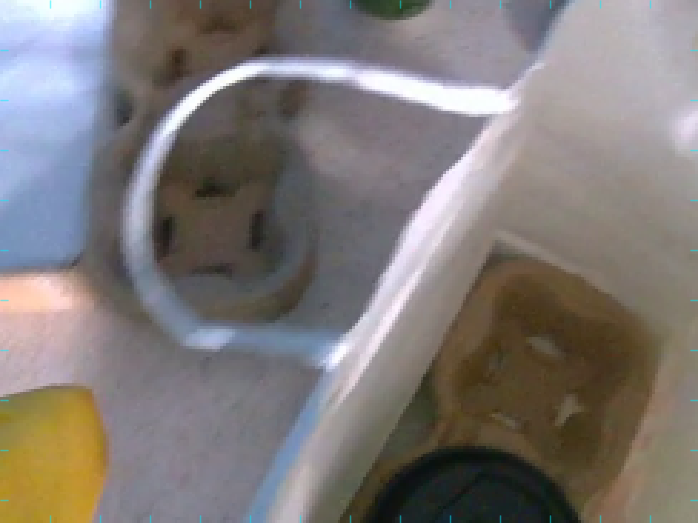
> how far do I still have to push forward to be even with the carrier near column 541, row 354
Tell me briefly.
25 centimetres from the fingertips.
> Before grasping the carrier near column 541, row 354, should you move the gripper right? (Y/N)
Y
